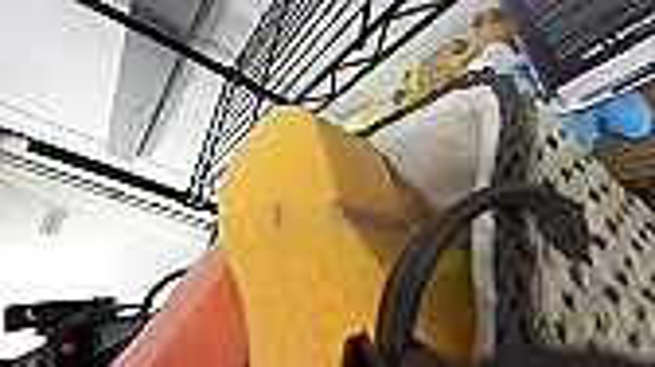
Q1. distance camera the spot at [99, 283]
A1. 252.2 cm

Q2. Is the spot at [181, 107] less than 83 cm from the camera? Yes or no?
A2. no

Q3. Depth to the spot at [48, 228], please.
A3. 238.3 cm

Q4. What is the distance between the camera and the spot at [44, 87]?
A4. 108.7 cm

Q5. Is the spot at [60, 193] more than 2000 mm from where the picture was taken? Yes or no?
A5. yes

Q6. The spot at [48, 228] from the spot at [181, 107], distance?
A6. 203.8 cm

